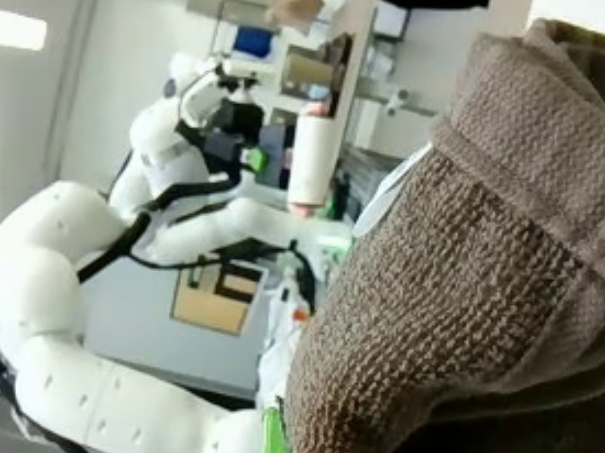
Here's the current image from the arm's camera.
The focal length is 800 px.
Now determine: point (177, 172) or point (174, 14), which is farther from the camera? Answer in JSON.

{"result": "point (174, 14)"}

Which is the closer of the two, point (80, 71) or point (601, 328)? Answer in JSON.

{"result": "point (601, 328)"}

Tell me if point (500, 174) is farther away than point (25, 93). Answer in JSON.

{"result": false}

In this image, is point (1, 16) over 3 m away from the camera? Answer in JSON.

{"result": true}

